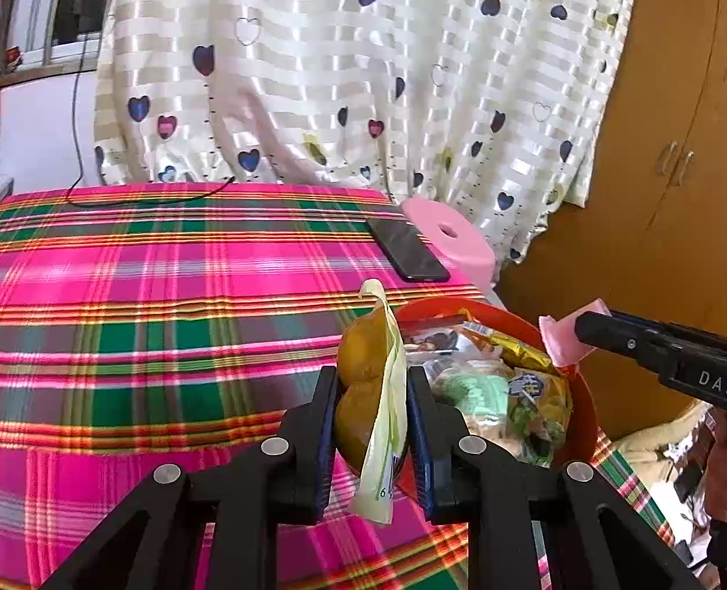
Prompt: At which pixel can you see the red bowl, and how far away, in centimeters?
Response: (582, 408), 28 cm

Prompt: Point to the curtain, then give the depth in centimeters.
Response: (360, 43), 58 cm

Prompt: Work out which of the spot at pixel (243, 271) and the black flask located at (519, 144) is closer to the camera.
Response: not in this picture

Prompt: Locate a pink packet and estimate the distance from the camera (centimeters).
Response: (561, 339), 19 cm

